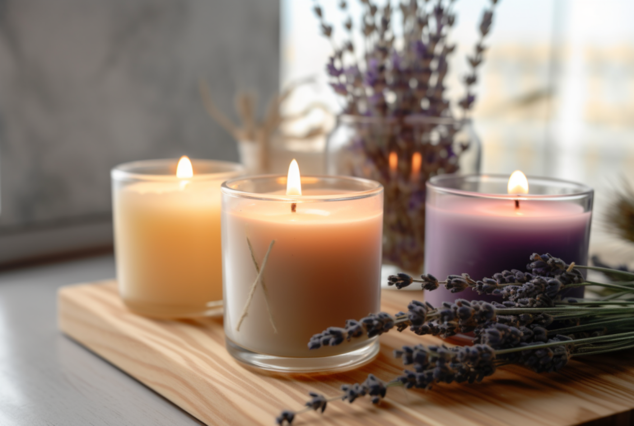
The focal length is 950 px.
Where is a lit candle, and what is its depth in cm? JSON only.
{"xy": [298, 266], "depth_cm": 46.4}
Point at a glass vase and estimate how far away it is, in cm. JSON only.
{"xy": [403, 170], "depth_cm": 60.7}
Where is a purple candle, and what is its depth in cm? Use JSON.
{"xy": [501, 226], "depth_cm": 49.0}
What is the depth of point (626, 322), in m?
0.480
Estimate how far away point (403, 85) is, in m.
0.603
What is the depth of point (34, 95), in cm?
76.8
